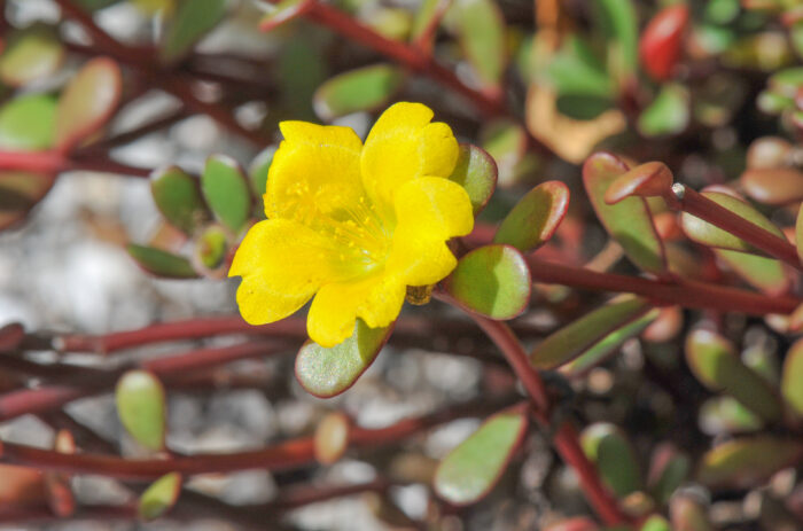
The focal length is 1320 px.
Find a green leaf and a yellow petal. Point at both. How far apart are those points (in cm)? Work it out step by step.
Green leaf: at (623, 213), depth ~ 15.1 cm
Yellow petal: at (281, 268), depth ~ 14.0 cm
Gap in the image plane ~ 3.9 cm
Depth gap = 15.1 - 14.0 = 1.1 cm
Total distance = sqrt(gap in the image plane**2 + depth gap**2) = sqrt(3.9**2 + 1.1**2) = 4.1 cm
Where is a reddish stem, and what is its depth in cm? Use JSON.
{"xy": [664, 289], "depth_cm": 15.1}
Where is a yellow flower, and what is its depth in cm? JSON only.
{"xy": [352, 223], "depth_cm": 14.8}
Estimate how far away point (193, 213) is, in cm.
17.9
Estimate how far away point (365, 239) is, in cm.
15.0
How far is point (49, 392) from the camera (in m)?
0.177
